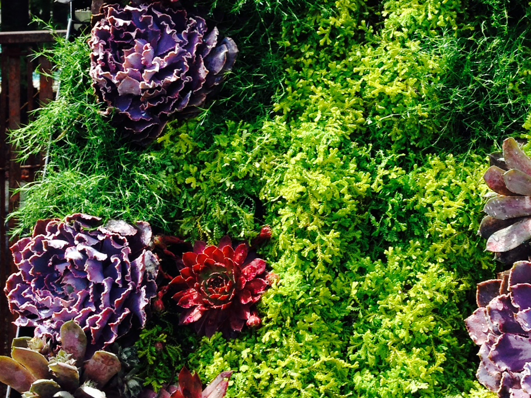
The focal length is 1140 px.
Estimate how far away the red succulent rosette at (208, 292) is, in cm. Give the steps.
Edge pixels: (161, 288), (269, 287)
Real size ≈ 9.6 cm
Size in the image = √((269 − 161)² + (288 − 287)²) = 108 px
Depth = focal length × real size / size in the image = 1140 × 9.6 / 108 = 101.3 cm
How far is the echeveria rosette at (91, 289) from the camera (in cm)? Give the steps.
Edge pixels: (5, 287), (157, 287)
Real size ≈ 13.3 cm
Size in the image = 157 − 5 = 152 px
Depth = focal length × real size / size in the image = 1140 × 13.3 / 152 = 99.8 cm
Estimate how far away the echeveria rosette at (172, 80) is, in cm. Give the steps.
Edge pixels: (90, 59), (235, 59)
Real size ≈ 13.7 cm
Size in the image = 235 − 90 = 145 px
Depth = focal length × real size / size in the image = 1140 × 13.7 / 145 = 107.7 cm
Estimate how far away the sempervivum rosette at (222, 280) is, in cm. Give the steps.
Edge pixels: (161, 288), (268, 288)
Real size ≈ 9.5 cm
Size in the image = 268 − 161 = 107 px
Depth = focal length × real size / size in the image = 1140 × 9.5 / 107 = 101.2 cm
